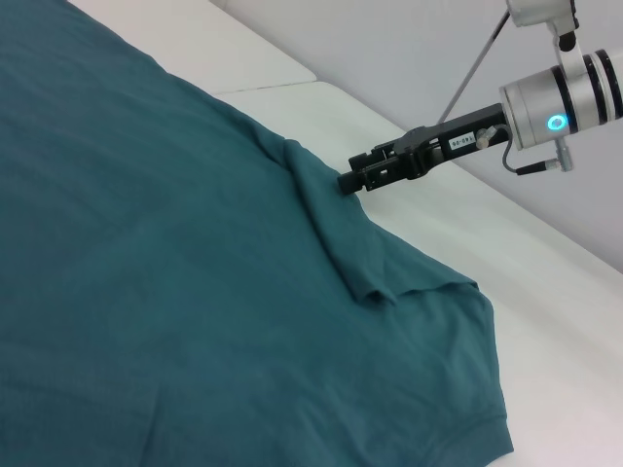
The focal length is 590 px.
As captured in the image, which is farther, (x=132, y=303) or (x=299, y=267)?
(x=299, y=267)

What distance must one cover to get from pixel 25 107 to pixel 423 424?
1.162ft

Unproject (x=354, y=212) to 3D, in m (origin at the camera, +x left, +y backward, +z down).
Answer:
(-0.045, -0.529, -0.021)

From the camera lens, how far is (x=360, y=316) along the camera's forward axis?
415mm

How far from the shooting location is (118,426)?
0.266m

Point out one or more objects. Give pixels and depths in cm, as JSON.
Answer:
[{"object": "ridge", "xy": [336, 243], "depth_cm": 47.7}]

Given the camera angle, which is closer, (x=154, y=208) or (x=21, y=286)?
(x=21, y=286)

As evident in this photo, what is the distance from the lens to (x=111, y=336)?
0.998 ft

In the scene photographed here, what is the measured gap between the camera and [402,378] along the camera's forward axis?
380 millimetres

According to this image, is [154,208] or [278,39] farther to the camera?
[278,39]

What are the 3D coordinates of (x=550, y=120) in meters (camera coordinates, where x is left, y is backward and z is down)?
(-0.183, -0.445, -0.086)

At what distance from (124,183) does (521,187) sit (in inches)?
21.45

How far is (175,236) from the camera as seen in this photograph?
0.395 meters

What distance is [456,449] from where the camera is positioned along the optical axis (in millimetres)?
352

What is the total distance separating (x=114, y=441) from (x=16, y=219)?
0.499ft

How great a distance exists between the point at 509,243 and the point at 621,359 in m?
0.165

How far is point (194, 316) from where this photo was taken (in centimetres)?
34.2

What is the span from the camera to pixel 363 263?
0.469 m
